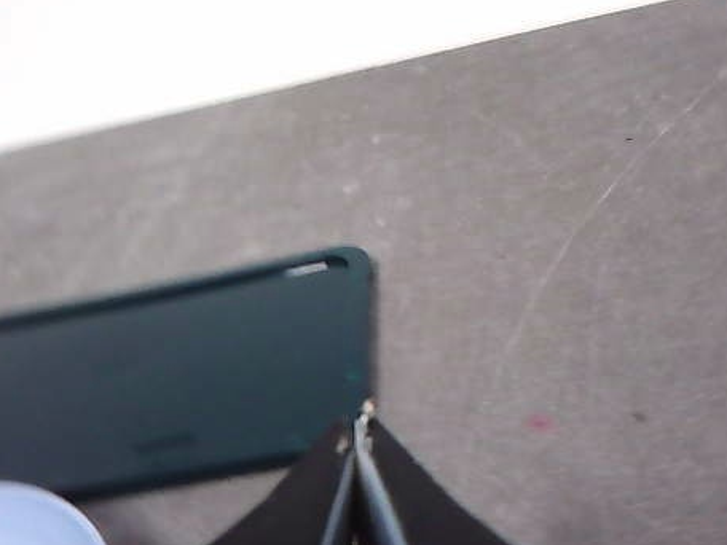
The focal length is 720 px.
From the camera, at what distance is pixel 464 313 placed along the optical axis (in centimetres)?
36.1

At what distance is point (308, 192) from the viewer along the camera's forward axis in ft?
1.730

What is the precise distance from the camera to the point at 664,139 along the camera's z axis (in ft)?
1.523

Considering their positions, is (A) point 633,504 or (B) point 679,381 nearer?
(A) point 633,504

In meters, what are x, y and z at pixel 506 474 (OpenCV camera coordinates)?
(0.054, 0.077, 0.271)

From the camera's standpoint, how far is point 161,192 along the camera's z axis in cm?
59.5

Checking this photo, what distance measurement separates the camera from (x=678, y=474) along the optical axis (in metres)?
0.254

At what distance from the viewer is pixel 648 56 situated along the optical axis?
0.591m

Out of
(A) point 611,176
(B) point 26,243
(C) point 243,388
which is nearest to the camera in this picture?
(C) point 243,388

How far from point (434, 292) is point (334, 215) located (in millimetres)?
129

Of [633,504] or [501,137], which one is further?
[501,137]

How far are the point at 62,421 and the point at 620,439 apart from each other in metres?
0.260

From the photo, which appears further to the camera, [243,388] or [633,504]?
[243,388]

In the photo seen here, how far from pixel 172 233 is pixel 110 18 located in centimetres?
32.6

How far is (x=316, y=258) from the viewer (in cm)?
42.6

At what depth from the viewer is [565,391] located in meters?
0.300

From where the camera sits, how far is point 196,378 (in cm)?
35.8

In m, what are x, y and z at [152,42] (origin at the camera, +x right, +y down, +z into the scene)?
(-0.215, -0.234, 0.740)

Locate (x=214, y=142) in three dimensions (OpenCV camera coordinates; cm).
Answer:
(-13.8, -12.0, 66.7)

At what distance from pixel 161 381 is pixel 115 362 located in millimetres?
41

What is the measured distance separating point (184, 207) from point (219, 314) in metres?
0.181

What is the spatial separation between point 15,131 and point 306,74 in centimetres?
33.3

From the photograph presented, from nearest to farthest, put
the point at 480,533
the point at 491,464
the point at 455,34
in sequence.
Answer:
the point at 480,533, the point at 491,464, the point at 455,34
